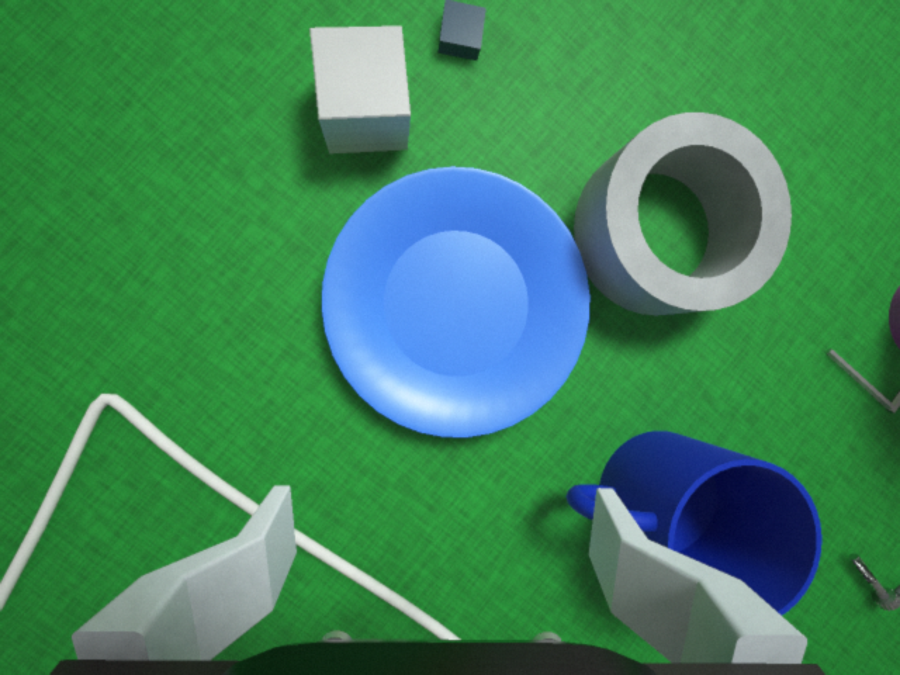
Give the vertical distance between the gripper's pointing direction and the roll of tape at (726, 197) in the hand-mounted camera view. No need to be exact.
8 centimeters up
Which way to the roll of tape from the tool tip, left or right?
right
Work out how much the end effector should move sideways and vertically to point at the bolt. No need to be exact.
29 centimeters right, 18 centimeters down
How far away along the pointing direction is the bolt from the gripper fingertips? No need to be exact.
roughly 15 centimeters
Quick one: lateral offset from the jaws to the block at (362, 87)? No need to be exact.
4 centimeters left
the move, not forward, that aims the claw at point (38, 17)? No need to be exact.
23 centimeters left, 18 centimeters up
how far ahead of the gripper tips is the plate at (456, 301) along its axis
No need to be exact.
roughly 18 centimeters
